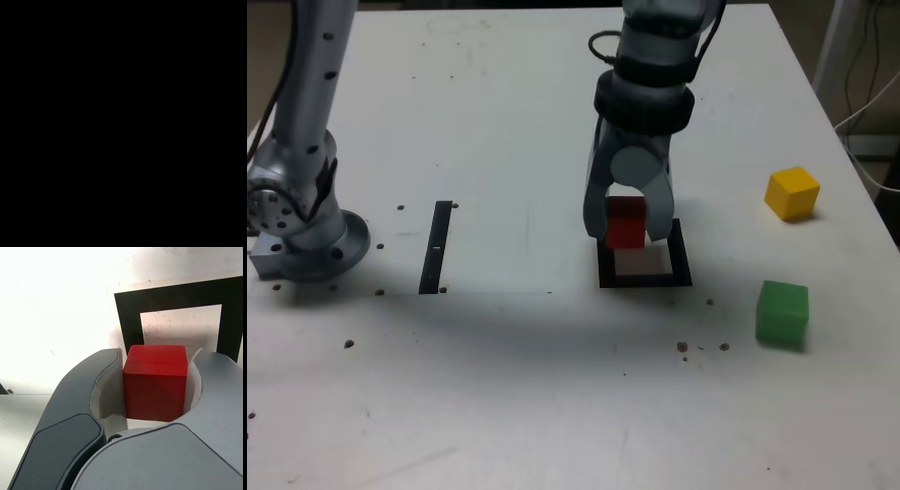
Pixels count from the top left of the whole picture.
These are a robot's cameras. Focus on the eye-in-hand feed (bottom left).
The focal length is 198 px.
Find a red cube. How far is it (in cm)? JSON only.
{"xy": [155, 380], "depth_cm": 11.1}
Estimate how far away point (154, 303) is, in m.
0.15
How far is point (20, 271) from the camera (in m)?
0.15
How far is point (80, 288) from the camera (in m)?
0.15
